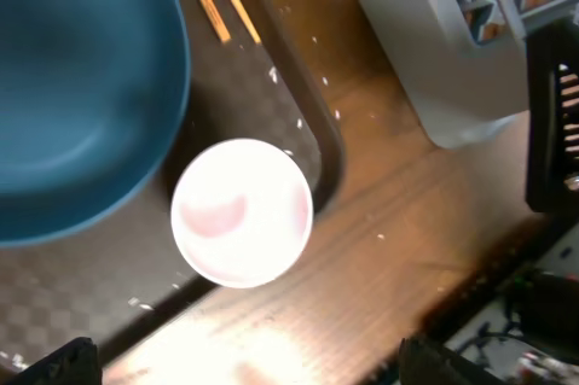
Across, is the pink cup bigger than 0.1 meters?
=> No.
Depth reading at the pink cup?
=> 0.236 meters.
